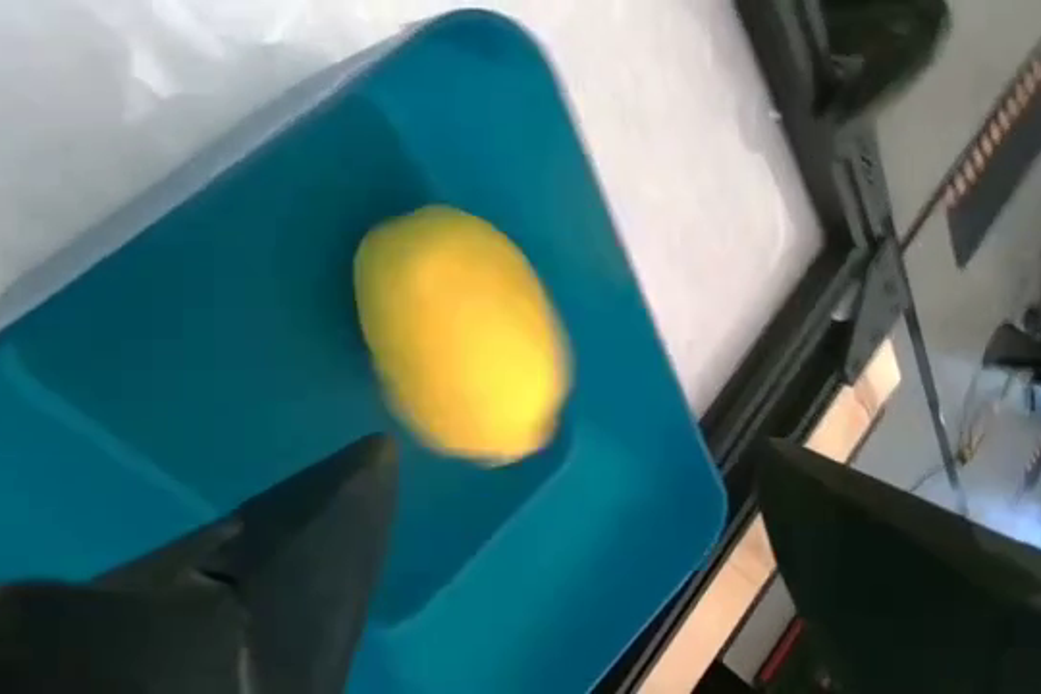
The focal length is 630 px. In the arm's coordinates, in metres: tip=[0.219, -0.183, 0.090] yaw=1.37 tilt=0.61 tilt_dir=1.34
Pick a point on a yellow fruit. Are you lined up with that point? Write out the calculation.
Yellow fruit: at (465, 365)
Spot straight below the gripper: (462, 372)
Error right in the picture ≈ 0.002 m
Error up in the picture ≈ 0.001 m
Picture right, in the arm's axes = (cos(yaw), sin(yaw)) = (cos(1.37), sin(1.37)) = (0.199, 0.980)
Picture up, in the arm's axes = (-sin(yaw), cos(yaw)) = (-0.980, 0.199)
Move = error right × picture right + error up × picture up = 0.002 × (0.199, 0.980) + 0.001 × (-0.980, 0.199) = (-0.001, 0.002) m
Target = tip + move = (0.219, -0.183) + (-0.001, 0.002) = (0.218, -0.181) m
Length of the move = √((-0.001)² + 0.002²) = 0.002 m
Lined up (within 0.02 m)? 0.002 < 0.02, so yes
